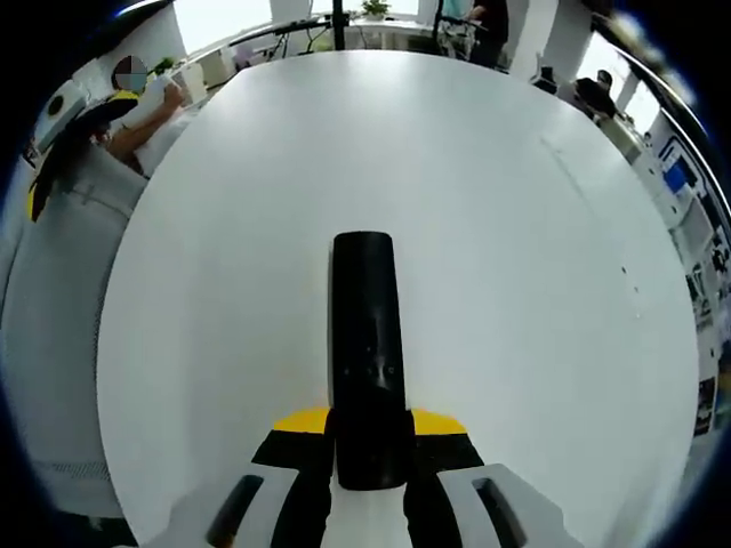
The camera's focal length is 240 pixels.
The image puts the black remote control at pixel (367, 343) at a depth of 12.2 cm.
Of the white table at pixel (514, 263) and the spot at (234, 164), the one with the larger depth is the spot at (234, 164).
The camera's distance to the spot at (266, 130) comes out to 22.1 cm.
The spot at (286, 343) lies at roughly 13.8 cm from the camera.
distance from the white table at pixel (514, 263) to the black remote control at pixel (367, 343) is roughly 13.0 cm
The estimated depth of the spot at (385, 254) from the camera is 14.3 cm.
Of the spot at (342, 219) and the spot at (276, 365), the one with the larger depth is the spot at (342, 219).
